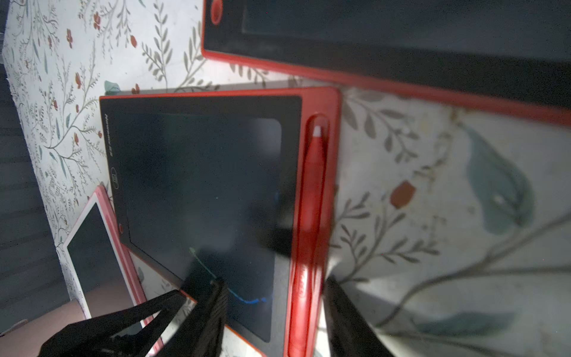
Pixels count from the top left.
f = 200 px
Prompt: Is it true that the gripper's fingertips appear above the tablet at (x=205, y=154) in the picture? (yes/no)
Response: no

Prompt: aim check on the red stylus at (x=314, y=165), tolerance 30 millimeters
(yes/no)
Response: no

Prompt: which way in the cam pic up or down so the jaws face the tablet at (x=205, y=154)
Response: up

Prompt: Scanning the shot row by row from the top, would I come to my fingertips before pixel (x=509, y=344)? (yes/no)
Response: yes

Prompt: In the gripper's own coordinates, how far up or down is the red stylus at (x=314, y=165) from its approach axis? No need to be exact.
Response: up: 55 millimeters

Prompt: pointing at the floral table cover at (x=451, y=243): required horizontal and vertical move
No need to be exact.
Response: right: 58 millimeters; up: 39 millimeters

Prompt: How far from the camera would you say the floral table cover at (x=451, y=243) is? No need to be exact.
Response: 66 millimeters

